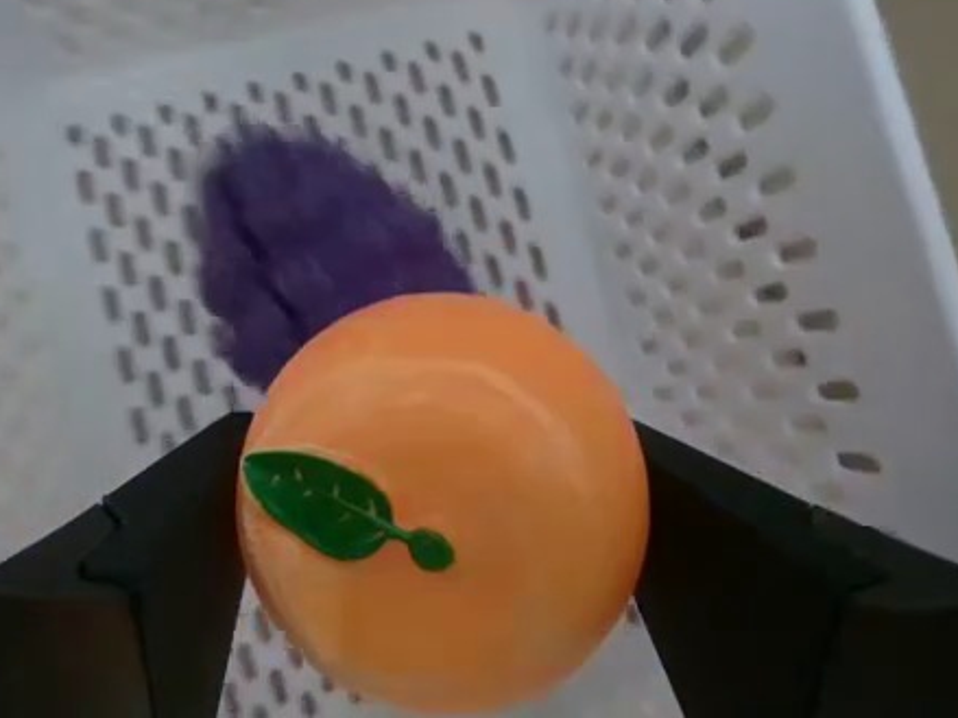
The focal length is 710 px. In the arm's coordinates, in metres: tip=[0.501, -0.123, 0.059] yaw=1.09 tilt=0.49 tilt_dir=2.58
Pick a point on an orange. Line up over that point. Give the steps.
Orange: at (439, 393)
Where the gripper would land: (444, 454)
Gap right in the picture: about -0.005 m
Gap up in the picture: about 0.008 m
Picture right, in the arm's axes = (cos(yaw), sin(yaw)) = (cos(1.09), sin(1.09)) = (0.462, 0.887)
Picture up, in the arm's axes = (-sin(yaw), cos(yaw)) = (-0.887, 0.462)
Move = gap right * picture right + gap up * picture up = -0.005 * (0.462, 0.887) + 0.008 * (-0.887, 0.462) = (-0.009, -0.001) m
Target = tip + move = (0.501, -0.123) + (-0.009, -0.001) = (0.492, -0.124) m
Distance to move = sqrt((-0.009)^2 + (-0.001)^2) = 0.009 m
Already lined up (within 0.02 m)? 0.009 < 0.02, so yes
